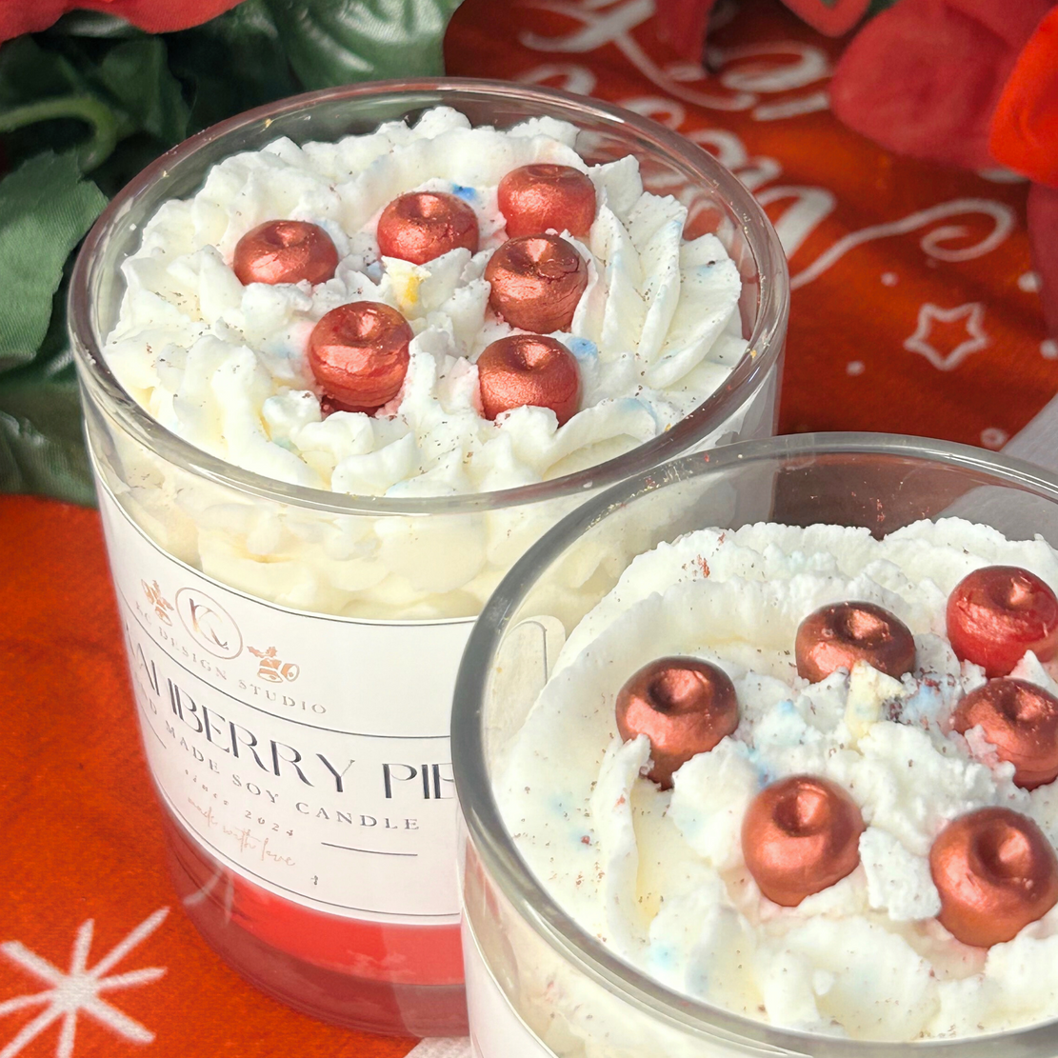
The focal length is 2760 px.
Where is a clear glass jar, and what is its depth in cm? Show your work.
Pixel: (344, 603)
Edge pixels: (248, 974), (482, 87)
Size in pixels = √((482 - 248)² + (974 - 87)²) = 917 px
Real size ≈ 10.4 cm
Distance from the camera = focal length × real size / size in pixels = 2760 × 10.4 / 917 = 31.3 cm
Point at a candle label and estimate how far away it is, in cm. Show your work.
Pixel: (299, 734)
Edge pixels: (101, 511), (456, 871)
Size in pixels = √((456 - 101)² + (871 - 511)²) = 506 px
Real size ≈ 5.7 cm
Distance from the camera = focal length × real size / size in pixels = 2760 × 5.7 / 506 = 31.1 cm
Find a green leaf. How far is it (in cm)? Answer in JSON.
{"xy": [365, 9], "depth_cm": 42.1}
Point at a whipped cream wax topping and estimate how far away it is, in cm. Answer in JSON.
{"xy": [899, 771], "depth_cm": 26.5}
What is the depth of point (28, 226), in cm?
38.3
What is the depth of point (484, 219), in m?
0.335
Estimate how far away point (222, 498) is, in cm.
29.6
